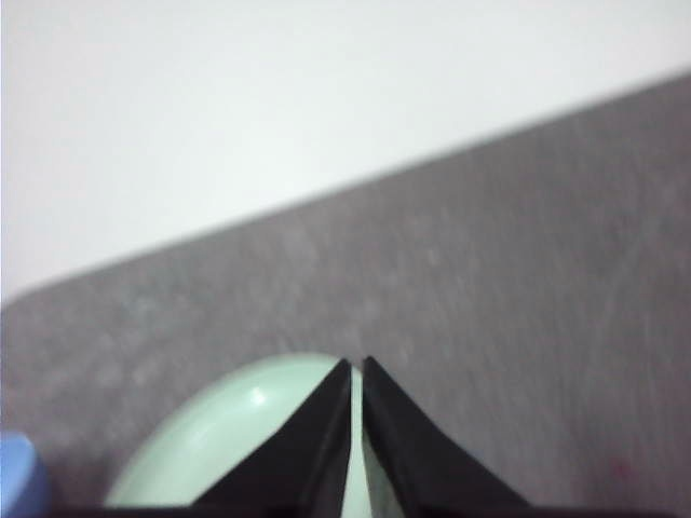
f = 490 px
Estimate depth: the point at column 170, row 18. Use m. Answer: It's roughly 0.672 m from the lens.
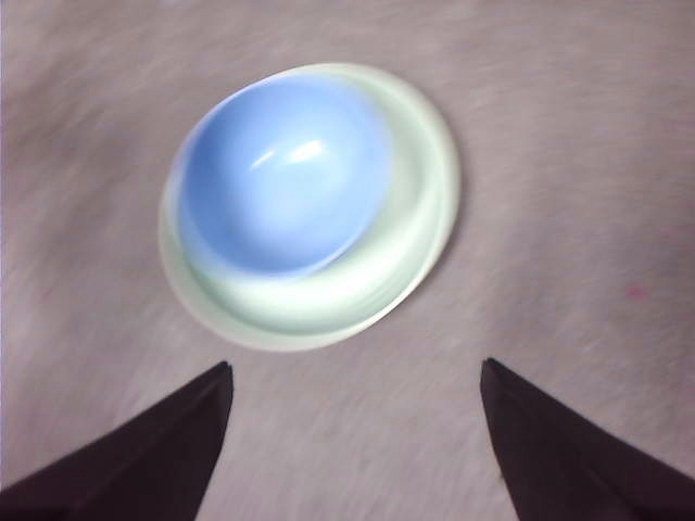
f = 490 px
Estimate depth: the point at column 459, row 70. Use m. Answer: It's roughly 0.372 m from the lens.
